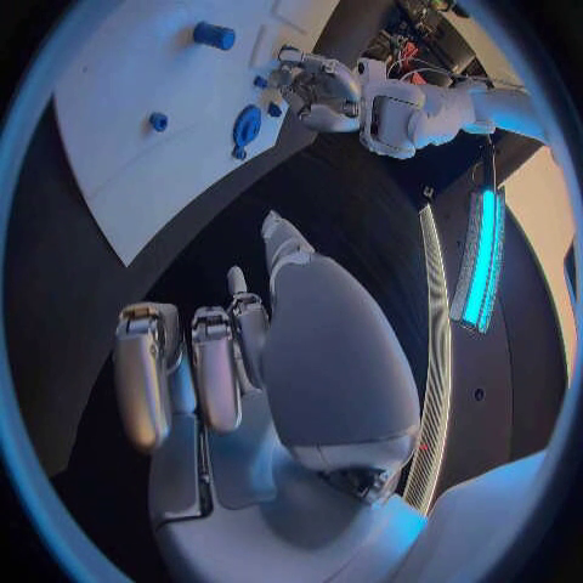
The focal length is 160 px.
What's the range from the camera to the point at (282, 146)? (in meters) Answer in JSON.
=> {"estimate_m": 0.416}
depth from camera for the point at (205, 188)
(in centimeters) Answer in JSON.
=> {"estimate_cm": 24.2}
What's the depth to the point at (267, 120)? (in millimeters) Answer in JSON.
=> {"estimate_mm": 261}
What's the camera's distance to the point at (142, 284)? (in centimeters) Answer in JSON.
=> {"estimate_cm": 21.7}
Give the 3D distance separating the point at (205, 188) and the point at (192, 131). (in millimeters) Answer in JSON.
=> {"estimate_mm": 106}
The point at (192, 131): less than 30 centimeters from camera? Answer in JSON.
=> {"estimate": true}
